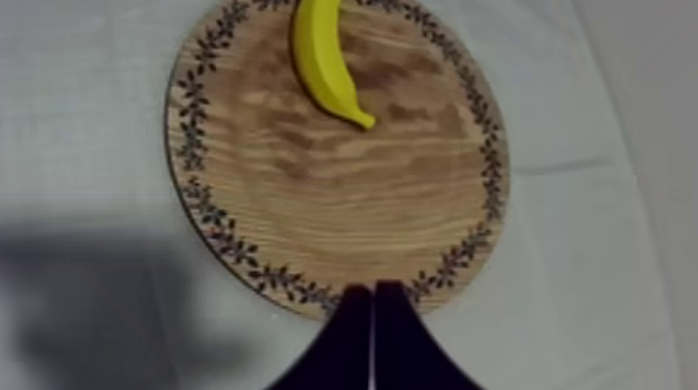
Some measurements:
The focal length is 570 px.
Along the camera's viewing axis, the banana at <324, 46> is 42.8 cm out.
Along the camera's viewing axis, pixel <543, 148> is 54.8 cm out.
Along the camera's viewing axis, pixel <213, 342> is 37.2 cm out.
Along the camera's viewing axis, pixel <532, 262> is 50.8 cm out.
